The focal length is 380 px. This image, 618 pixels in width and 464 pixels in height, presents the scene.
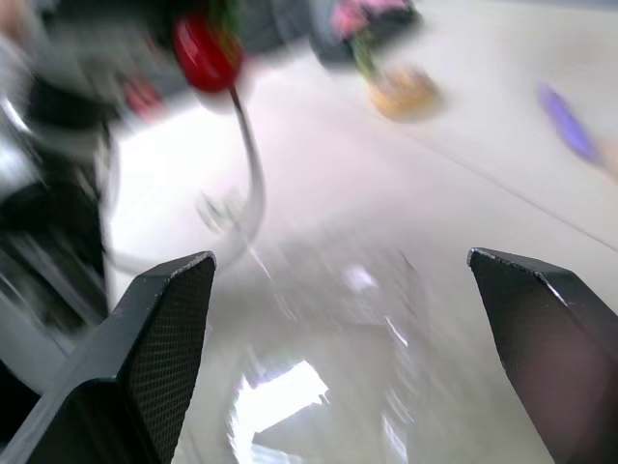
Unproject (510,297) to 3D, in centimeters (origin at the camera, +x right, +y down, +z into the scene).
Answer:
(4.5, 1.4, 8.3)

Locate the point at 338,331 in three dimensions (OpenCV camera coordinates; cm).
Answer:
(2.4, 7.7, 30.1)

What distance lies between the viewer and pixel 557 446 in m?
0.07

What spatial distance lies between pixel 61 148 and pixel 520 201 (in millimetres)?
383

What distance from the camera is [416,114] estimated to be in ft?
1.59

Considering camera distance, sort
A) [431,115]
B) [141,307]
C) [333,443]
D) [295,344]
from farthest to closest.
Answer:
[431,115] > [295,344] > [333,443] > [141,307]

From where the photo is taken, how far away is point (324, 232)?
387 mm

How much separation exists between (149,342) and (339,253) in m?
0.30

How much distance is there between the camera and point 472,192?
36.7 centimetres

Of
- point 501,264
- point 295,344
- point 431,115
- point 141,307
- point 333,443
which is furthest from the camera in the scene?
point 431,115

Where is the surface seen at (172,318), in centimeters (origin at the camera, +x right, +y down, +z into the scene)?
(-2.6, 1.6, 7.2)

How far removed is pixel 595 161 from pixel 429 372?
0.26 meters

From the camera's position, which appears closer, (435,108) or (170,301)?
(170,301)

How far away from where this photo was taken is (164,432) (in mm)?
66

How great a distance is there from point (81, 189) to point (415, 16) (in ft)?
2.07

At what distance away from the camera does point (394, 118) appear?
0.49 meters

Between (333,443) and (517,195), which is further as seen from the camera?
(517,195)

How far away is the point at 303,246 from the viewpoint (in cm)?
38.2

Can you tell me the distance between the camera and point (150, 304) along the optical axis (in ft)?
0.22

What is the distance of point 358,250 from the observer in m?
0.36

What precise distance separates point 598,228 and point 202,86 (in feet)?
1.04

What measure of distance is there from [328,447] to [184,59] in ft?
0.77

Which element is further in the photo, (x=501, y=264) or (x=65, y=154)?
(x=65, y=154)
